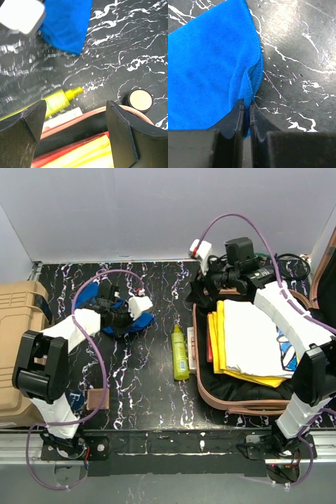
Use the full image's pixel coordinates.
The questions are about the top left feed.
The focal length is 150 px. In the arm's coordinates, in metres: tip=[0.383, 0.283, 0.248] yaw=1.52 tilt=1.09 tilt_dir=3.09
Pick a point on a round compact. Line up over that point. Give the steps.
Round compact: pixel (140, 99)
Spot straight below the gripper: (78, 112)
Gap right in the image: about 0.135 m
Gap up in the image: about 0.026 m
Image right, in the arm's axes = (cos(yaw), sin(yaw)) = (cos(1.52), sin(1.52)) = (0.051, 0.999)
Image up, in the arm's axes = (-sin(yaw), cos(yaw)) = (-0.999, 0.051)
Move = gap right * image right + gap up * image up = 0.135 * (0.051, 0.999) + 0.026 * (-0.999, 0.051) = (-0.019, 0.136) m
Target = tip + move = (0.383, 0.283) + (-0.019, 0.136) = (0.364, 0.419) m
Length of the move = sqrt((-0.019)^2 + 0.136^2) = 0.137 m
Lined up before the move (within 0.02 m)? 0.137 >= 0.02, so no
